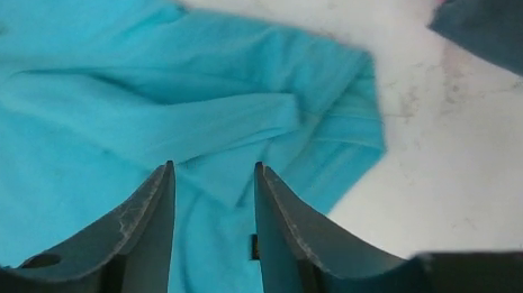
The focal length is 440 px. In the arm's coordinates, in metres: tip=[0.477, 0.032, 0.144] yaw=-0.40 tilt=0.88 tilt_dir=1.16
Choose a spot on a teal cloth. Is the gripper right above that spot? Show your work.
Teal cloth: at (33, 81)
Where the gripper would land: (211, 154)
Gap right in the picture ≈ -0.110 m
Gap up in the picture ≈ 0.045 m
Picture right, in the arm's axes = (cos(yaw), sin(yaw)) = (cos(-0.40), sin(-0.40)) = (0.921, -0.389)
Picture up, in the arm's axes = (-sin(yaw), cos(yaw)) = (0.389, 0.921)
Move = gap right · picture right + gap up · picture up = -0.110 · (0.921, -0.389) + 0.045 · (0.389, 0.921) = (-0.084, 0.084) m
New position = tip + move = (0.477, 0.032) + (-0.084, 0.084) = (0.393, 0.116) m
Distance to move = √((-0.084)² + 0.084²) = 0.119 m
Lined up (within 0.02 m)? 0.119 ≥ 0.02, so no
